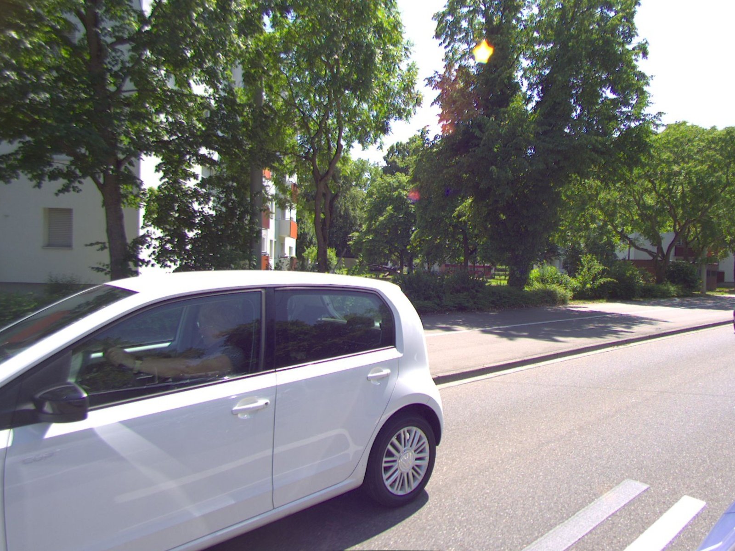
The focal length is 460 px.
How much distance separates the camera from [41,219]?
14.6 metres

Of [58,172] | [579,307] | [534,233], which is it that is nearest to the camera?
[58,172]

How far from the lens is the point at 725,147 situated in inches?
847

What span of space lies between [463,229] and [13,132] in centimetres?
3112

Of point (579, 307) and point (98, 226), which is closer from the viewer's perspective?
point (98, 226)

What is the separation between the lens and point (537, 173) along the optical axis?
14.7 meters

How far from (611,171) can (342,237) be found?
53499 mm

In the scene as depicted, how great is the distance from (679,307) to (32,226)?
75.3 feet

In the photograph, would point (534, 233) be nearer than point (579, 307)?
No

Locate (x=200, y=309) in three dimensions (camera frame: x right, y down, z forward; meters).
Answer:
(-0.81, 0.16, 2.26)

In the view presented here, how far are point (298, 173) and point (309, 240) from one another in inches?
1541

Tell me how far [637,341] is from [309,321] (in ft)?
27.9

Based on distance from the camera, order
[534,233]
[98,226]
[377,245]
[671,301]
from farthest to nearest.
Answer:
[377,245], [671,301], [534,233], [98,226]

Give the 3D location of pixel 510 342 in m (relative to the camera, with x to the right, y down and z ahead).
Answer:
(2.75, 1.23, 8.65)

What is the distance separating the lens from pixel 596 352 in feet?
27.3

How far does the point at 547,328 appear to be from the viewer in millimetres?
10557

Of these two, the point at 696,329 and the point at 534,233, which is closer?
the point at 696,329

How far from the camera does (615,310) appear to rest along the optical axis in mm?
15237

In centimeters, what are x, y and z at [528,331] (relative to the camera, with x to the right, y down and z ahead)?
(365, 121, 1015)

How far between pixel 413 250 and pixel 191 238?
4160 centimetres

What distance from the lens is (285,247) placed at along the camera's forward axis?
36616mm

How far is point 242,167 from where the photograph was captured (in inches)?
483

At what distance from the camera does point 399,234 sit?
51012mm
